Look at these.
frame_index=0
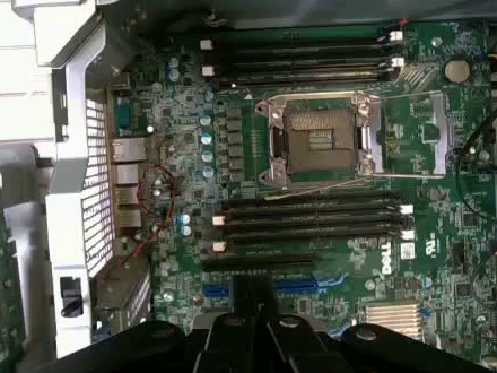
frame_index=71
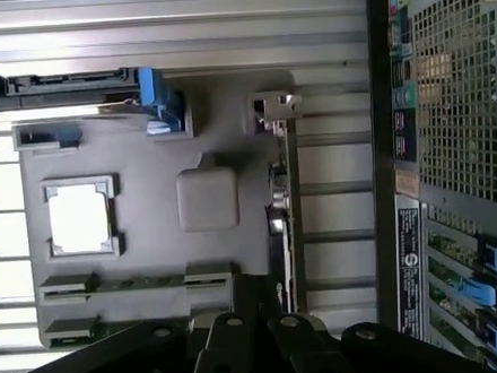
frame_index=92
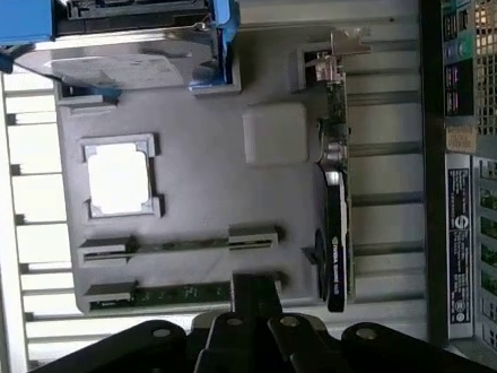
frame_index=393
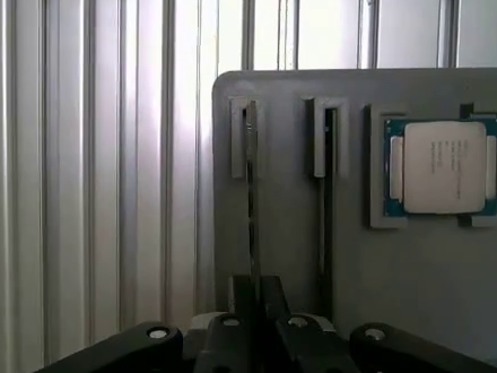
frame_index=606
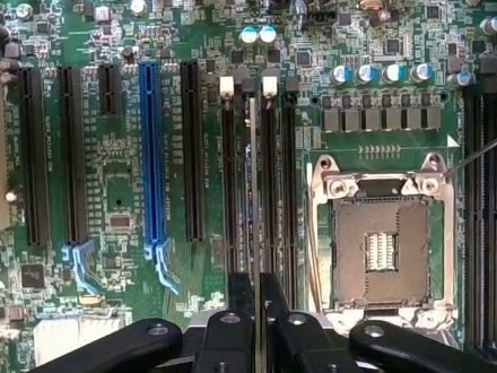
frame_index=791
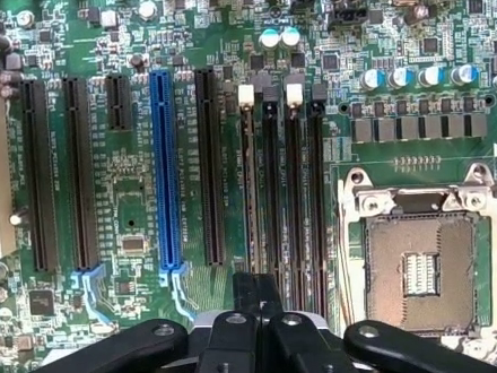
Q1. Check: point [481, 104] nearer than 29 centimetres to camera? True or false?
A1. True

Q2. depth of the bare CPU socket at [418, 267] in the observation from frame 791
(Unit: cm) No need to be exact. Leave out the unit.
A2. 21

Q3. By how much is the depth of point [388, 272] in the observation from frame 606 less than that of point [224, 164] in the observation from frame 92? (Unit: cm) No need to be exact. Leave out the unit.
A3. 10

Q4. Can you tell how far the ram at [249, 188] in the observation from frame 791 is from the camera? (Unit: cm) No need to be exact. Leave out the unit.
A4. 21

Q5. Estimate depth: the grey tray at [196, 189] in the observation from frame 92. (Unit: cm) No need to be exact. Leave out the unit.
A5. 34

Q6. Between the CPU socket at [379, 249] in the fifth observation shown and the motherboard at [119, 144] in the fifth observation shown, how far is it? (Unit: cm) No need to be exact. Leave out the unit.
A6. 14

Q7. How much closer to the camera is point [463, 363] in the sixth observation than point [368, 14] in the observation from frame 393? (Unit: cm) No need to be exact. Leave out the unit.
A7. 13

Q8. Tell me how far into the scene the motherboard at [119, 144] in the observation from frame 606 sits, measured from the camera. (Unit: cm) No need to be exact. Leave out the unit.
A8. 22

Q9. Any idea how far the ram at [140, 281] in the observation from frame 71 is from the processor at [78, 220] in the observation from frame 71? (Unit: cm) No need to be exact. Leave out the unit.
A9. 7

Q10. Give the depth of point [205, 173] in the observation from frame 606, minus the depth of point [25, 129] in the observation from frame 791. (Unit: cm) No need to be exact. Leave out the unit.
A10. 3

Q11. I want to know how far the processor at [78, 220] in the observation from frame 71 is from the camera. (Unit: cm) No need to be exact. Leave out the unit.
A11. 33

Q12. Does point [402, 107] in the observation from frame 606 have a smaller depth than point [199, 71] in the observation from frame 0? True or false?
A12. True

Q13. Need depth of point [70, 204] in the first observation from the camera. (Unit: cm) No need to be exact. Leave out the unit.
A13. 20

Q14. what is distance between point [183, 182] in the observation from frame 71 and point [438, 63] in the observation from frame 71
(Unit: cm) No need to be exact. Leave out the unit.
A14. 17

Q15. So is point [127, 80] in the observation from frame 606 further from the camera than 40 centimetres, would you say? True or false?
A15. False

